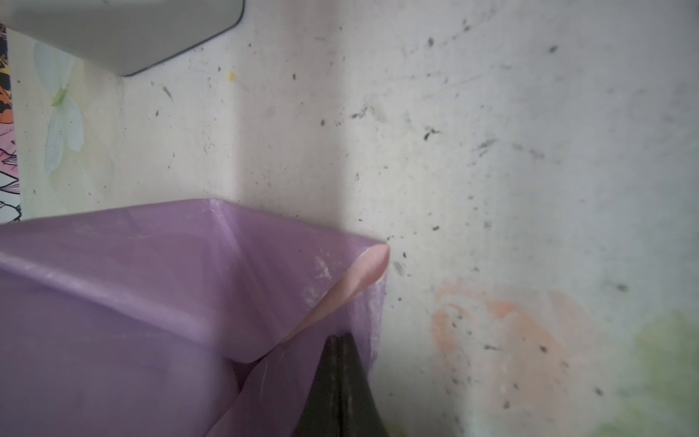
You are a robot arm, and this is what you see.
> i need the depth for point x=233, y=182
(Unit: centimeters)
Roughly 12.0 cm.
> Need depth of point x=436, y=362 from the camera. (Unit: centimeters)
That's 8.4 cm.
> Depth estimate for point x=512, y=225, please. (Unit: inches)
It's 2.8 in away.
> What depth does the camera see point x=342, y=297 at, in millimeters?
Around 90 mm.
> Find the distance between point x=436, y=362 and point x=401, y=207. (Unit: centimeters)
Estimated: 5.1 cm.
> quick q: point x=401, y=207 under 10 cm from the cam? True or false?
True
